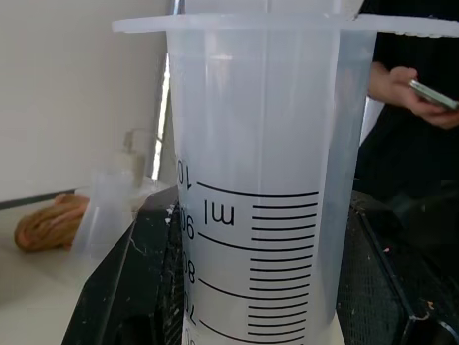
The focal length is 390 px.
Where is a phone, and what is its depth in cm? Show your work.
Pixel: (437, 95)
Edges: (409, 84), (458, 108)
Span in the image = √((458 − 409)² + (108 − 84)²) = 55 px
True span ≈ 8.8 cm
Distance = focal length × true span / span in the image = 390 × 8.8 / 55 = 62.4 cm
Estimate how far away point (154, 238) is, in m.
0.070
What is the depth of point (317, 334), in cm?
8.1
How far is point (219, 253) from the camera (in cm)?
7.3
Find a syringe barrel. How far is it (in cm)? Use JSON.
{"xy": [263, 205], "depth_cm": 6.8}
